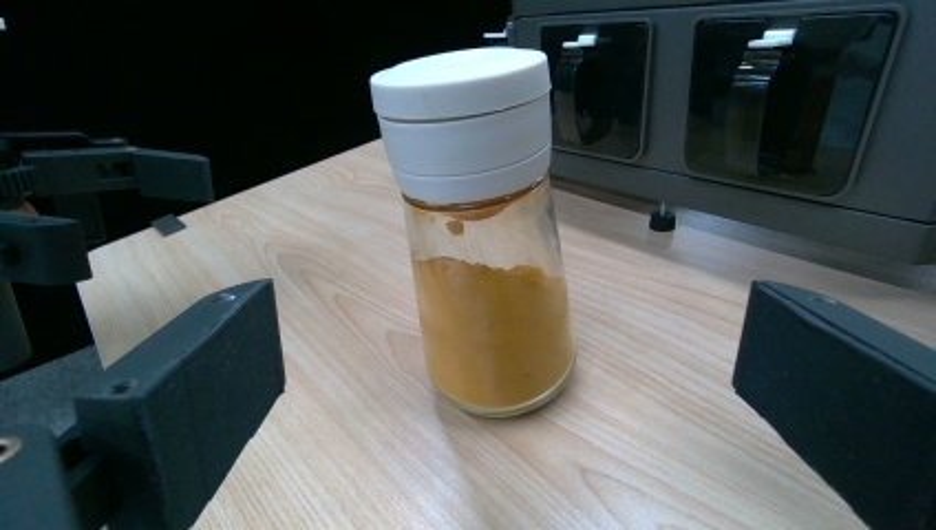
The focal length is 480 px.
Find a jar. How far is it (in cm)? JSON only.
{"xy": [460, 100], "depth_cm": 13.0}
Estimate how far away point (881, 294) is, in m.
0.221
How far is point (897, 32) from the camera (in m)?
0.178
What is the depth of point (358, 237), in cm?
36.7
